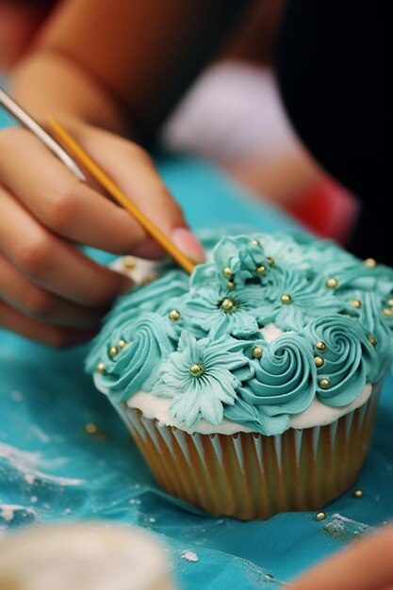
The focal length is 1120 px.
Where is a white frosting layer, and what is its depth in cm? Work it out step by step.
Location: (228, 427)
Edges: (102, 391), (368, 399)
Size in pixels = √((368 − 102)² + (399 − 391)²) = 266 px
True size ≈ 6.8 cm
Distance from the camera = focal length × true size ÷ size in pixels = 1120 × 6.8 ÷ 266 = 28.6 cm
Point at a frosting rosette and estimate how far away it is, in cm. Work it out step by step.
Location: (276, 385)
Edges: (252, 428), (303, 339)
Size in pixels = √((303 − 252)² + (428 − 339)²) = 103 px
True size ≈ 2.6 cm
Distance from the camera = focal length × true size ÷ size in pixels = 1120 × 2.6 ÷ 103 = 28.3 cm
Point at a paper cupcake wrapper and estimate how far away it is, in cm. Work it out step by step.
Location: (256, 464)
Edges: (149, 466), (362, 462)
Size in pixels = √((362 − 149)² + (466 − 462)²) = 213 px
True size ≈ 5.7 cm
Distance from the camera = focal length × true size ÷ size in pixels = 1120 × 5.7 ÷ 213 = 30.0 cm
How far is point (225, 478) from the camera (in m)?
0.30
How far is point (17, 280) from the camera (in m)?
0.33
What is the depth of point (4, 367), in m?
0.36
